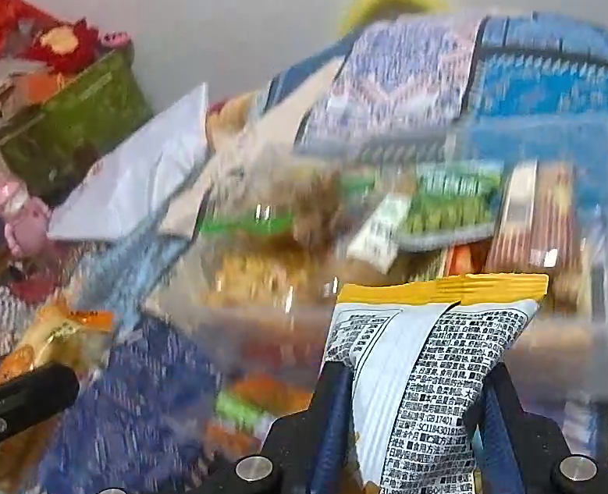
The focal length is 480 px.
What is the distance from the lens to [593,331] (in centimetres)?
16.8

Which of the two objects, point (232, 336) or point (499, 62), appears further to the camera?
point (499, 62)

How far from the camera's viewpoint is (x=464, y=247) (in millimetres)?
248

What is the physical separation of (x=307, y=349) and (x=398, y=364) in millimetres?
151

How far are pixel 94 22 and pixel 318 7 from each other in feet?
2.997

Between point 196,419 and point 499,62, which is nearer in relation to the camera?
point 196,419

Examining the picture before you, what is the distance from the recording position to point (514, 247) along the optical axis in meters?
0.215

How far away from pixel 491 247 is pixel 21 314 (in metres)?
0.856

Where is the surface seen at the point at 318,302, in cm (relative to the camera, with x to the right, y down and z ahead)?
(0.7, 3.0, 26.0)

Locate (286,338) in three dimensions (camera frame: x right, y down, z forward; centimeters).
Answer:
(-1.0, 4.8, 25.4)

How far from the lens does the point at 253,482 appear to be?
7.5 centimetres

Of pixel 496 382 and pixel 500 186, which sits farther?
pixel 500 186

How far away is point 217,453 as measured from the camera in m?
0.266

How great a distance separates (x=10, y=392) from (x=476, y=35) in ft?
1.845

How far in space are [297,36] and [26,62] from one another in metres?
0.930

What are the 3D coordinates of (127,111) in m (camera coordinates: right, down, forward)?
(-0.669, -0.489, 1.659)

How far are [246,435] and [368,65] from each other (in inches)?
17.48

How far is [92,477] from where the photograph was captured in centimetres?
28.3

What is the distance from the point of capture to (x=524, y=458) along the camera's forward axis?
2.89 inches

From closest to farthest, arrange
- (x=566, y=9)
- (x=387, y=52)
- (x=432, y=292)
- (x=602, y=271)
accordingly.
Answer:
(x=432, y=292) < (x=602, y=271) < (x=387, y=52) < (x=566, y=9)

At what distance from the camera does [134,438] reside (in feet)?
0.998

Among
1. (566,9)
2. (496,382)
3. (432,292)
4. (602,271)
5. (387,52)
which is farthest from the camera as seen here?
(566,9)

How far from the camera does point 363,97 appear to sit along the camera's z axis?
19.93 inches
